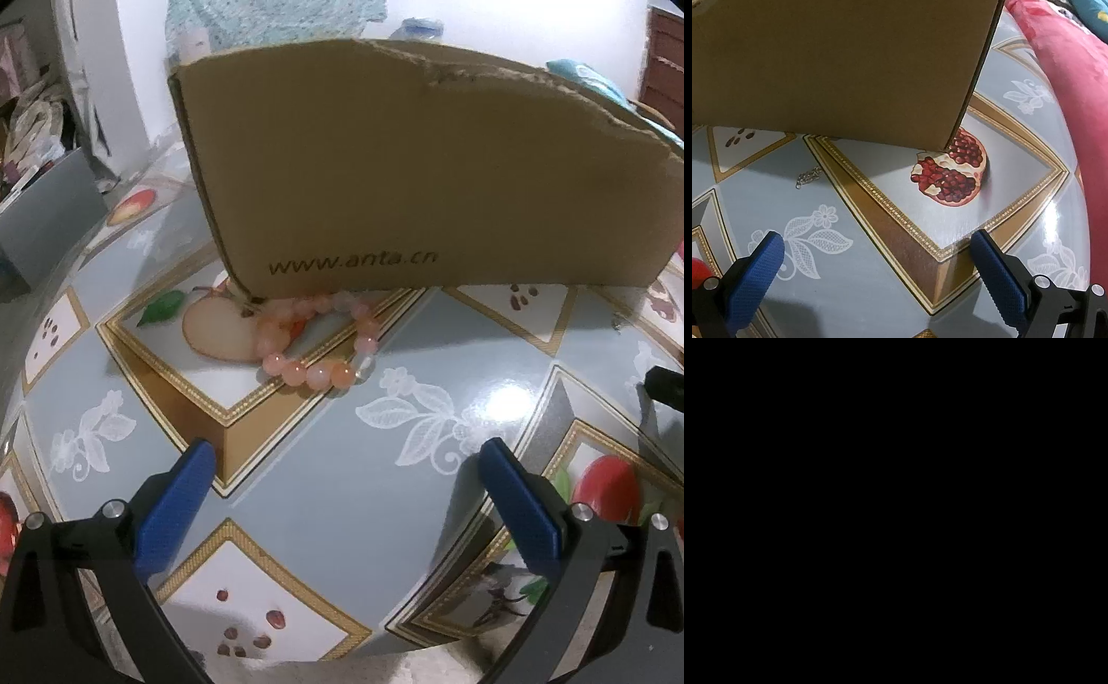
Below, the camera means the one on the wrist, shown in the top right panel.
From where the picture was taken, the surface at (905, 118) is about 0.122 meters away.
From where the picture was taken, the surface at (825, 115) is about 0.127 meters away.
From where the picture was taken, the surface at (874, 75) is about 0.098 meters away.
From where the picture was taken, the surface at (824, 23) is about 0.074 meters away.
